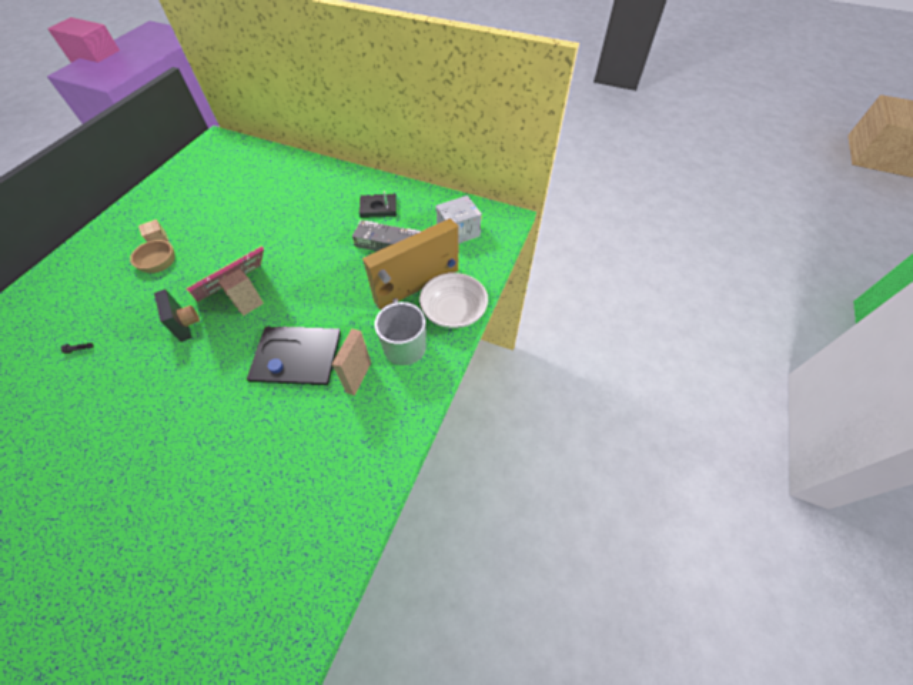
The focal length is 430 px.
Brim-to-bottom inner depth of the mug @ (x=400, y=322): 0.078 metres
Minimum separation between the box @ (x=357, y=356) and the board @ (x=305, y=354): 0.037 metres
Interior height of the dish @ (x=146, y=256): 0.021 metres
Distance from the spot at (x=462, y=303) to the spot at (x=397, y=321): 0.145 metres
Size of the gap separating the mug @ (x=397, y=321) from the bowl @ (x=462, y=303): 0.021 metres
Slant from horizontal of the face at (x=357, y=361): 90 degrees
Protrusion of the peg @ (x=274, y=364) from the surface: 0.011 metres
